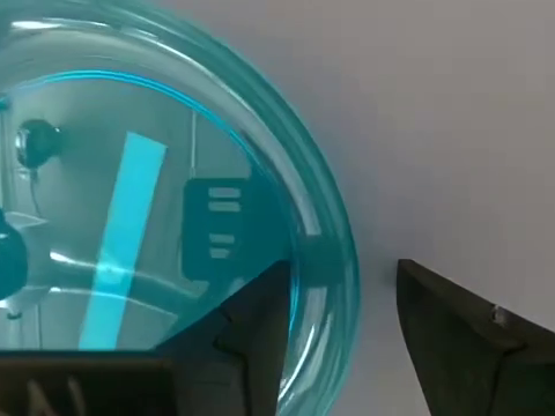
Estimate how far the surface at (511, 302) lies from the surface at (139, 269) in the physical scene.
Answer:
0.118 m
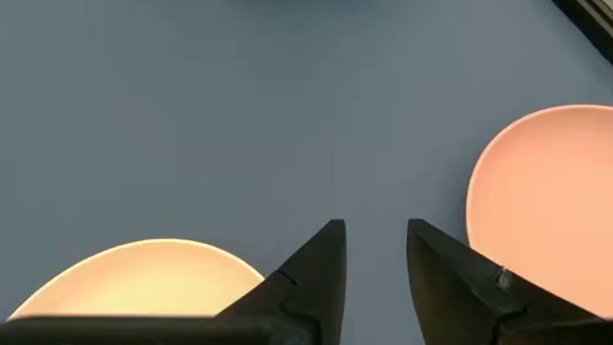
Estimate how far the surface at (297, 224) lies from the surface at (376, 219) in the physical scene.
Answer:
0.053 m
